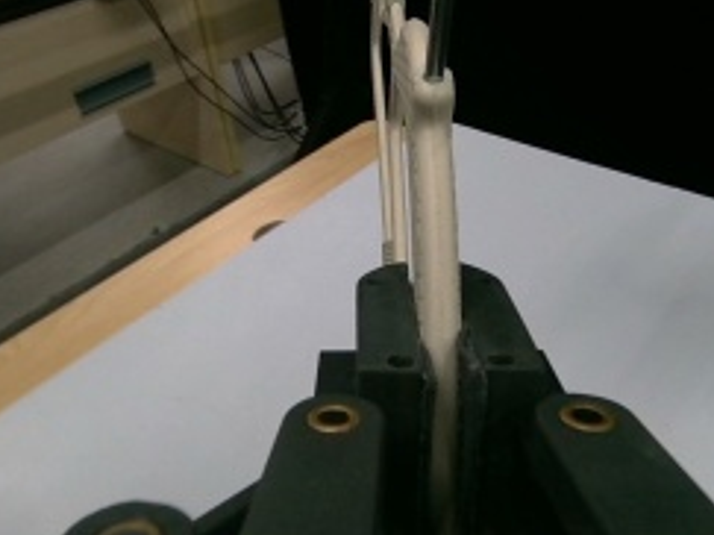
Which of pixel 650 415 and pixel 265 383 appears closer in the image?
pixel 650 415

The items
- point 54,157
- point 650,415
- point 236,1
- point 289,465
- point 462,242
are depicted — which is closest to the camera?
point 289,465

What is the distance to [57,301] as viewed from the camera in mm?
1486

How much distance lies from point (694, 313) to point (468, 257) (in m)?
0.18

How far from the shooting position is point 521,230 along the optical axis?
55.8cm

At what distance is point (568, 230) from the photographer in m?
0.55

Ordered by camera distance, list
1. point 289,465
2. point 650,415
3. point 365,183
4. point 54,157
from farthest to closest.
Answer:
point 54,157 → point 365,183 → point 650,415 → point 289,465

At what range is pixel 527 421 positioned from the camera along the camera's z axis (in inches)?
2.98

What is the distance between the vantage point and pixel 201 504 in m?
0.38

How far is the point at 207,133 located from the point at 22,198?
0.58 m

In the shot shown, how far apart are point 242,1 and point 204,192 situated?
514mm

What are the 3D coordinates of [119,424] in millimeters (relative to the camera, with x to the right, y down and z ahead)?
(-162, 107, 430)

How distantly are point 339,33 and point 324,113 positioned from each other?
20.3 centimetres

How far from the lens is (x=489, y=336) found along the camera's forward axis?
8.5 cm

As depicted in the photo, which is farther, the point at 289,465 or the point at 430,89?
the point at 430,89

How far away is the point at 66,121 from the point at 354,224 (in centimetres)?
113.7

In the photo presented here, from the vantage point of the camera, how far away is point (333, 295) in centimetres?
51.6

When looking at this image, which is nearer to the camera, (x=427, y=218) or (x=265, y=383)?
(x=427, y=218)

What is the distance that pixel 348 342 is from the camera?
0.47m

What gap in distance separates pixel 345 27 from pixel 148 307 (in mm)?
1089

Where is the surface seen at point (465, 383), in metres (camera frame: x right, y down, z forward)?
(0.014, 0.015, 0.081)

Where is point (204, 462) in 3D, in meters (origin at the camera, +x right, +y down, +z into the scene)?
(-0.097, 0.124, 0.401)

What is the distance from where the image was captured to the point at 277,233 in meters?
0.59
